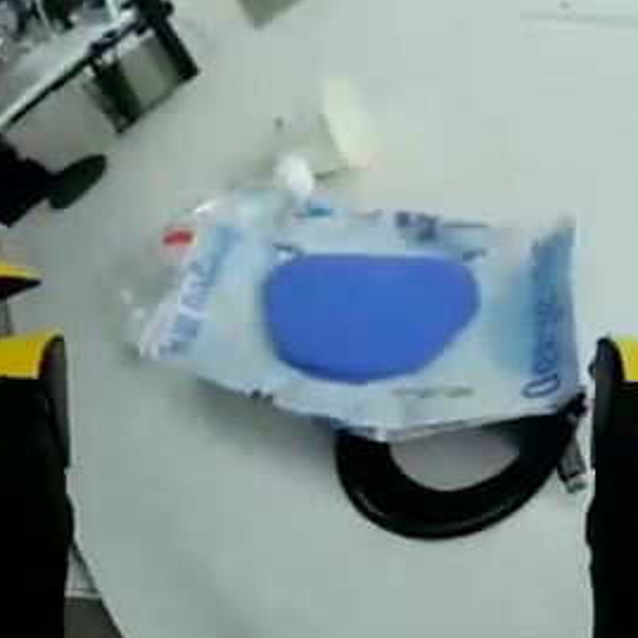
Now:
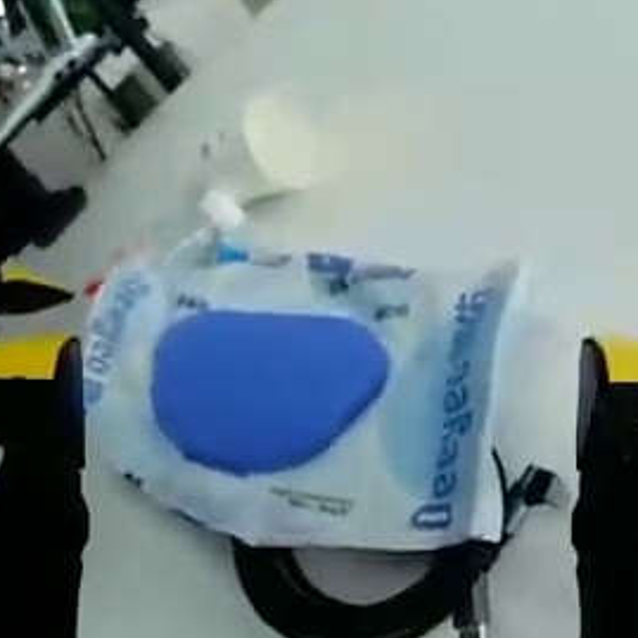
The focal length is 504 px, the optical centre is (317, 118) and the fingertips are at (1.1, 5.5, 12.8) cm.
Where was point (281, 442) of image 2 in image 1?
[396, 353]
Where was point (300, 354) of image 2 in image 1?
[401, 285]
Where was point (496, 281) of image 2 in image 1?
[563, 230]
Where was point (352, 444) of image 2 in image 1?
[460, 351]
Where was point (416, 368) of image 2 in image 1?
[503, 296]
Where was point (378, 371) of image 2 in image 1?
[473, 297]
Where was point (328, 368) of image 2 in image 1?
[429, 295]
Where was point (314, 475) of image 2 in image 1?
[432, 375]
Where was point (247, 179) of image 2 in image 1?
[317, 152]
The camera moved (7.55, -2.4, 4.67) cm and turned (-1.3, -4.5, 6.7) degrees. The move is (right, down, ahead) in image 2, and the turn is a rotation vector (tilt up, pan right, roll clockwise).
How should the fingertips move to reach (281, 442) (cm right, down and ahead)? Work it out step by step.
In image 1: (396, 353)
Lens distortion: too large to triangulate
Depth: about 15.0 cm
Right of the camera: about -1.3 cm
Down from the camera: about 11.4 cm
From the fingertips = (right, down, depth) - fingertips = (-1.3, 11.4, 15.0) - (1.1, 5.5, 12.8) = (-2.4, 5.9, 2.2) cm
Between the fingers? no
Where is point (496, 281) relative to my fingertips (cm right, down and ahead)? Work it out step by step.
In image 1: (563, 230)
Lens distortion: too large to triangulate
Depth: about 16.7 cm
Right of the camera: about 6.5 cm
Down from the camera: about 5.9 cm
From the fingertips = (right, down, depth) - fingertips = (6.5, 5.9, 16.7) - (1.1, 5.5, 12.8) = (5.4, 0.4, 3.9) cm
Between the fingers? no
